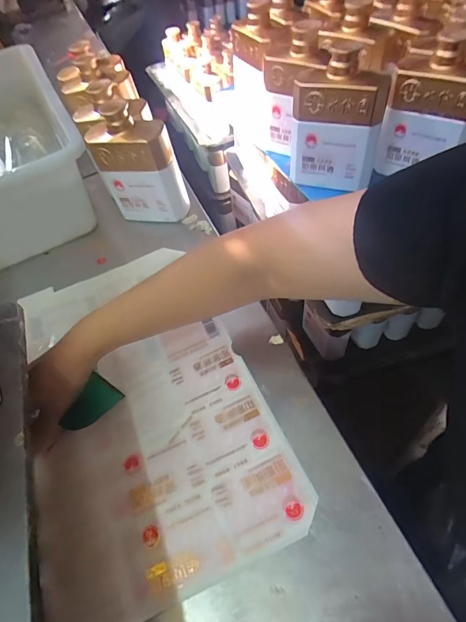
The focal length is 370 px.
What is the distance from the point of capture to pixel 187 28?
1056 mm

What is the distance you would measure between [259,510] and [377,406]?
59.0 cm

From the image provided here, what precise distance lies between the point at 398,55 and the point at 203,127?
615 millimetres

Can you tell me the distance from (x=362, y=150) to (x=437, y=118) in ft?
0.289

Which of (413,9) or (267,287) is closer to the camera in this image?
(267,287)

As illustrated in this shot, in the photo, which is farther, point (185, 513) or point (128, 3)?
point (128, 3)

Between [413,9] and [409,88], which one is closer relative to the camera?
[409,88]

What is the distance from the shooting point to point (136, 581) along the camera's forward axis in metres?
0.317

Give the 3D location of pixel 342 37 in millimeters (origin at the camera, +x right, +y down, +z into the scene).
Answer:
(152, -380, 516)

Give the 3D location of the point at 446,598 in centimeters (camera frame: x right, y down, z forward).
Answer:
(16.2, 21.8, 28.2)

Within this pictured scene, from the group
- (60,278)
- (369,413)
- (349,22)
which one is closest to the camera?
(349,22)

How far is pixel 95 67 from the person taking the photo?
1.844 ft

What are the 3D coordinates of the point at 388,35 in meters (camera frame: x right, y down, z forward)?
(0.210, -0.373, 0.503)

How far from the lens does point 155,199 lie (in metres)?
0.548

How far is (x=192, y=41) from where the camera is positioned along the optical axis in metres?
1.031

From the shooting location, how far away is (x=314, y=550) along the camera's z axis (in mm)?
312

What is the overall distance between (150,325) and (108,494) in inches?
6.61

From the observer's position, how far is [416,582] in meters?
0.287

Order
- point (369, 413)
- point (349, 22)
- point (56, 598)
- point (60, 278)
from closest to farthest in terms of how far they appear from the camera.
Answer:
point (56, 598)
point (349, 22)
point (60, 278)
point (369, 413)

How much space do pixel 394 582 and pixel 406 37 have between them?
2.117 feet

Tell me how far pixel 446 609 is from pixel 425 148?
482 mm

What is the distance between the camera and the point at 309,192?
54.7cm

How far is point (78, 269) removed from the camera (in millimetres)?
617
